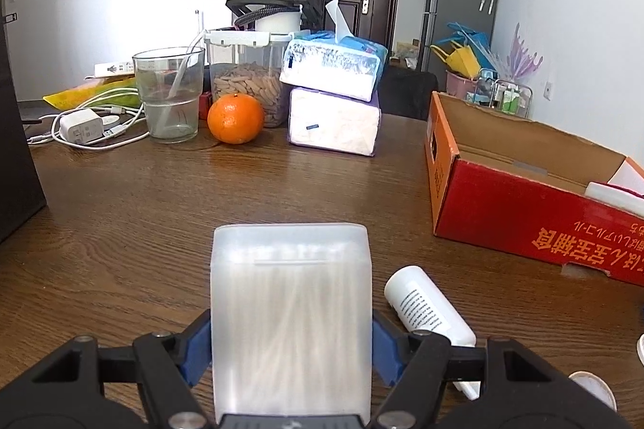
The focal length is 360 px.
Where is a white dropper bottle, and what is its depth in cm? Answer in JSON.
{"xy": [421, 306], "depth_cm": 18.0}
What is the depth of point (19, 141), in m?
0.232
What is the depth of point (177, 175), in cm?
32.9
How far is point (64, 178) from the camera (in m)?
0.319
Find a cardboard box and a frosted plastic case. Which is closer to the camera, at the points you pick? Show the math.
Cardboard box: at (509, 180), depth ≈ 22.0 cm
Frosted plastic case: at (291, 291), depth ≈ 11.5 cm
Comparison: 11.5 < 22.0
Closer: frosted plastic case
